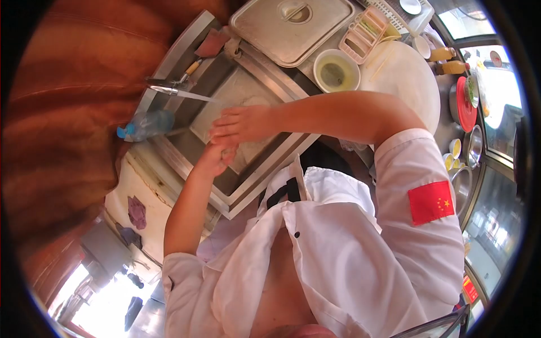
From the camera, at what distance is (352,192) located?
1.459 ft

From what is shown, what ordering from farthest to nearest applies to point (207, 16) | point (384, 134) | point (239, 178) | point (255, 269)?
point (239, 178) > point (207, 16) > point (255, 269) > point (384, 134)

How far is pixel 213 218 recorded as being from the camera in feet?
2.35

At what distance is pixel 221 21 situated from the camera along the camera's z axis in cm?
51.9

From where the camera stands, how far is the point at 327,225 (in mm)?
227

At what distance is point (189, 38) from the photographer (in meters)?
0.42

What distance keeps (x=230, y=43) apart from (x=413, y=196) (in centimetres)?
66.3

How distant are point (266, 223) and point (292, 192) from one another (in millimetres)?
188

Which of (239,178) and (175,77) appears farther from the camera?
(239,178)

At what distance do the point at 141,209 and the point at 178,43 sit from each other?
0.69 metres

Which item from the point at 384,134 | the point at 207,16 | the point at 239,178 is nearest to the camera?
the point at 384,134

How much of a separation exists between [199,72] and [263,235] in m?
0.61

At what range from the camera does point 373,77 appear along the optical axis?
462mm

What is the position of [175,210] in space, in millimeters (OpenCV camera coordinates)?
(-229, 128, 389)

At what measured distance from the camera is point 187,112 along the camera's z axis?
0.84 metres

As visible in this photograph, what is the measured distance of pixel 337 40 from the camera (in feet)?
1.64

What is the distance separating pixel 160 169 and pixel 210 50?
0.55 m

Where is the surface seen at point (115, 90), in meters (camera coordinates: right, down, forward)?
(-0.566, -0.268, 0.427)

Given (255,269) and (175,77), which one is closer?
(255,269)

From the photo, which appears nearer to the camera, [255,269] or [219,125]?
[255,269]

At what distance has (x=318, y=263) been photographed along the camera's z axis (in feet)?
0.56

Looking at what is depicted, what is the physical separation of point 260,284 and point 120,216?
940 millimetres

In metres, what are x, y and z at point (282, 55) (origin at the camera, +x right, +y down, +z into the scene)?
(0.054, -0.325, 0.456)
